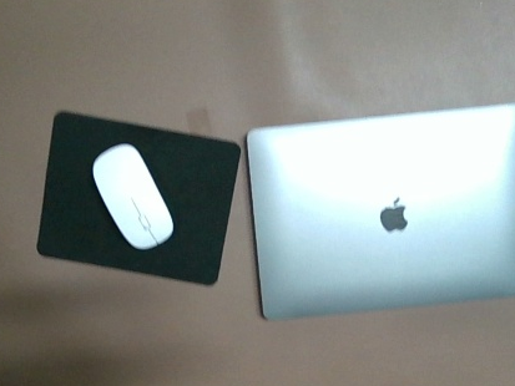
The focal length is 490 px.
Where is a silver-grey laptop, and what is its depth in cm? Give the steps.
Location: (382, 212)
Edges: (385, 117), (403, 305)
Apparent span = sqrt((403 - 385)^2 + (305 - 117)^2) = 189 px
Physical span: about 20.9 cm
Depth = focal length * physical span / apparent span = 490 * 20.9 / 189 = 54.2 cm
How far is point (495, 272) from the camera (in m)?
0.539
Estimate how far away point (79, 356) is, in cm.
56.2
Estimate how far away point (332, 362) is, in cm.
56.1
